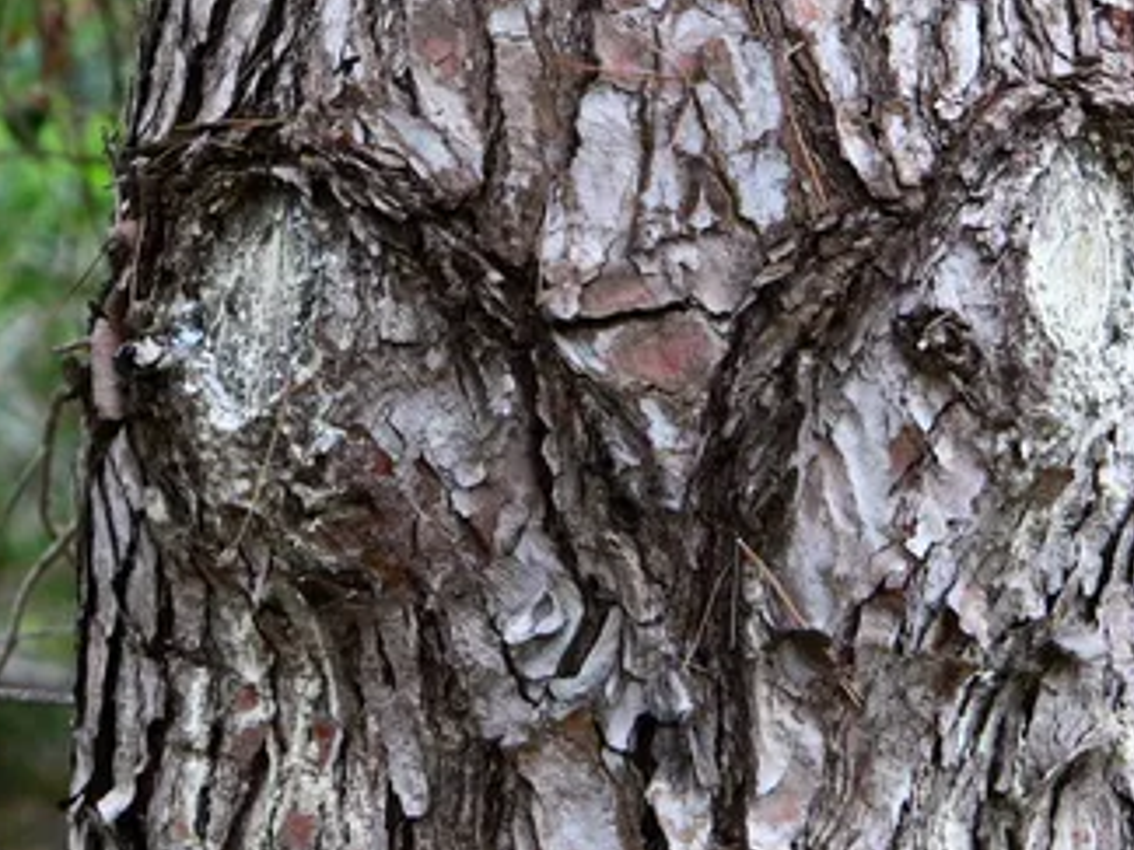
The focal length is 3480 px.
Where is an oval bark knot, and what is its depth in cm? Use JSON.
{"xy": [1097, 285], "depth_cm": 113.9}
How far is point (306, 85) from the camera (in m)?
1.149
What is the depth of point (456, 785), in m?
1.165
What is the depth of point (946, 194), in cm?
112.5
